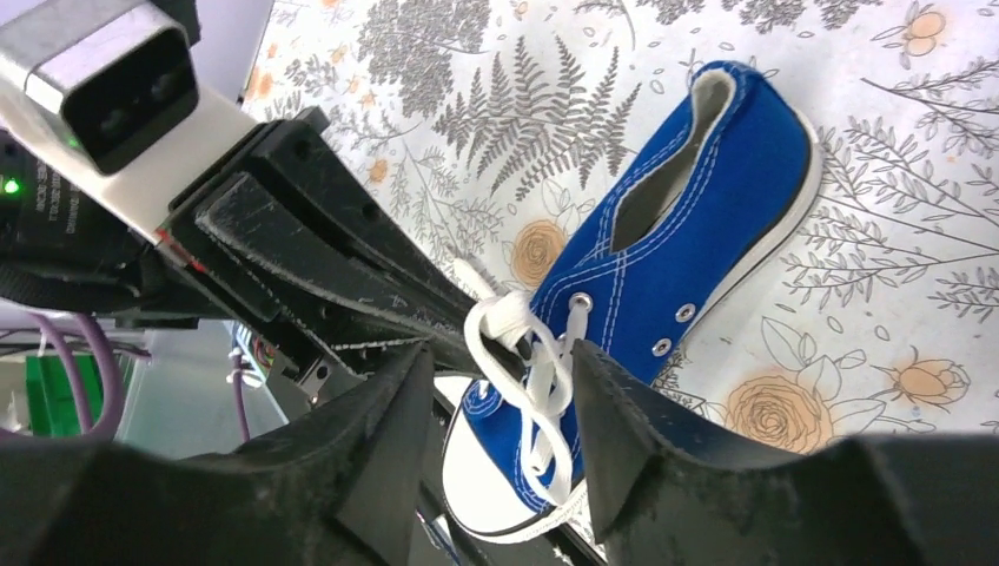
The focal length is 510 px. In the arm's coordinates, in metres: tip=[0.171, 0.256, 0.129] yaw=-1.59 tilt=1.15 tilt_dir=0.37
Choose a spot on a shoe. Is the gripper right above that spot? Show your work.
Shoe: pixel (706, 205)
Where the gripper would land: (672, 352)
Error right in the picture ≈ 0.040 m
Error up in the picture ≈ 0.050 m
Picture right, in the arm's axes = (cos(yaw), sin(yaw)) = (cos(-1.59), sin(-1.59)) = (-0.019, -1.000)
Picture up, in the arm's axes = (-sin(yaw), cos(yaw)) = (1.000, -0.019)
Move = error right × picture right + error up × picture up = 0.040 × (-0.019, -1.000) + 0.050 × (1.000, -0.019) = (0.049, -0.041) m
New position = tip + move = (0.171, 0.256) + (0.049, -0.041) = (0.220, 0.215) m
Length of the move = √(0.049² + (-0.041)²) = 0.064 m
Lined up (within 0.02 m)? 0.064 ≥ 0.02, so no
